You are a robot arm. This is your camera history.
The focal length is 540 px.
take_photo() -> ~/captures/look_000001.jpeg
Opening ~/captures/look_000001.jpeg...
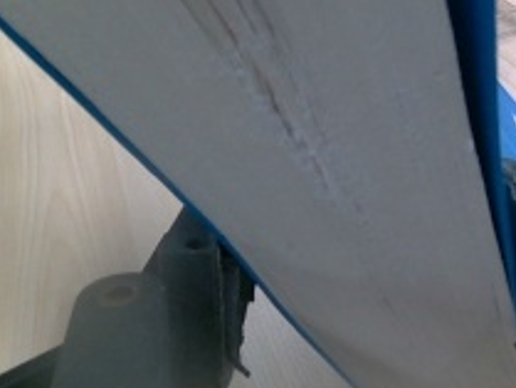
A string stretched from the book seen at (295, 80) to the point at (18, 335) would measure 9.4 inches.
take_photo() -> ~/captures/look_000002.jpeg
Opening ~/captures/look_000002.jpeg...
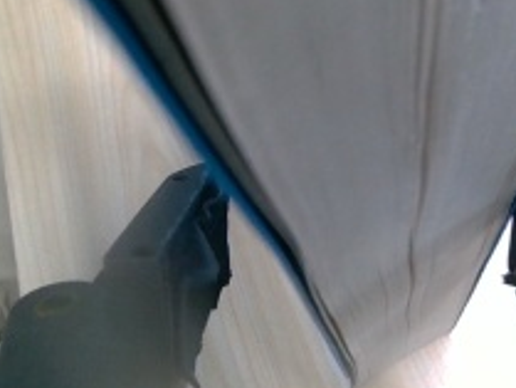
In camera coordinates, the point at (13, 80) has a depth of 12.4 inches.
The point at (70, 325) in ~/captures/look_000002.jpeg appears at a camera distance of 2.5 inches.
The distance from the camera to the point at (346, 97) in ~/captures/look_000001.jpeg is 2.5 inches.
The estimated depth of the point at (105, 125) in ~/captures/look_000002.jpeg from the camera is 11.2 inches.
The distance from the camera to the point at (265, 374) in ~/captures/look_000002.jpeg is 8.4 inches.
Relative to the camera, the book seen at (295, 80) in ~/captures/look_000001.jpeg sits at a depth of 2.5 inches.
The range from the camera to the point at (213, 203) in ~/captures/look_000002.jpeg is 3.6 inches.
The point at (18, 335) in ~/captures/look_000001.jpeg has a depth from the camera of 10.2 inches.
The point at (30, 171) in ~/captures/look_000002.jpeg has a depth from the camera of 11.1 inches.
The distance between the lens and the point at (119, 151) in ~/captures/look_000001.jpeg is 13.5 inches.
